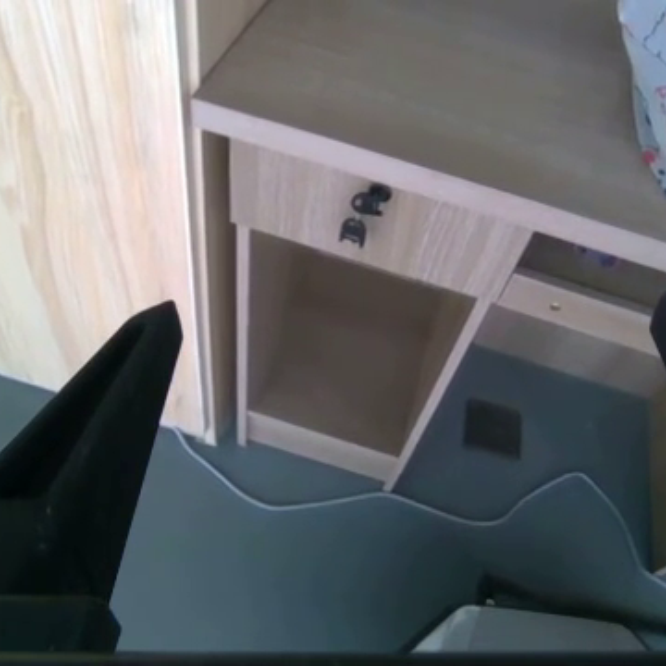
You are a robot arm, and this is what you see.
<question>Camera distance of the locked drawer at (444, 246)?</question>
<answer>approximately 59.2 cm</answer>
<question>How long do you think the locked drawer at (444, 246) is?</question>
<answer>approximately 28.5 cm</answer>
